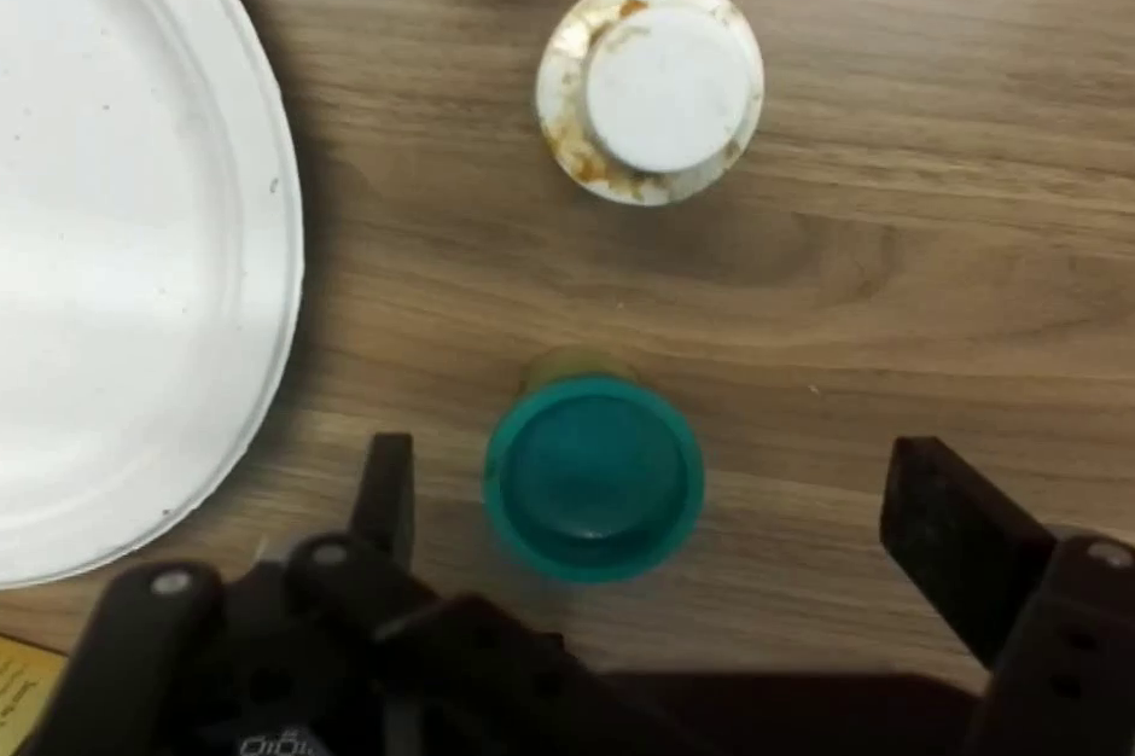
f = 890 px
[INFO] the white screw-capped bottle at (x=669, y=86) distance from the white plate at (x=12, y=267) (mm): 198
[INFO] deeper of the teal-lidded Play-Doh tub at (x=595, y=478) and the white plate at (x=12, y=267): white plate
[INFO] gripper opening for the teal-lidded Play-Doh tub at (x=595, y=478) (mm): 50
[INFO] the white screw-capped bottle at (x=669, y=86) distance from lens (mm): 141
